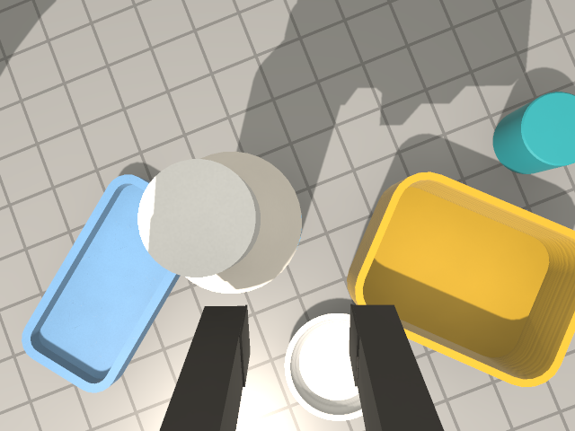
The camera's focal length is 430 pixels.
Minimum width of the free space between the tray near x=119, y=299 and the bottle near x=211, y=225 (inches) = 0.4
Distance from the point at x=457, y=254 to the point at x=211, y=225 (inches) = 8.1
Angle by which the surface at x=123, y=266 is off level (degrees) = 0
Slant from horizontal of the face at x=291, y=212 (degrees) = 68
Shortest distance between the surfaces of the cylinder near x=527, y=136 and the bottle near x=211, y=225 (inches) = 5.1
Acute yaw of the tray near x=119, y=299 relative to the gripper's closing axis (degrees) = 59
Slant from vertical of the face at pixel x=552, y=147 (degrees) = 90
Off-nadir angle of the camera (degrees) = 3
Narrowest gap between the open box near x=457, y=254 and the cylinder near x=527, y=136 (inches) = 1.2
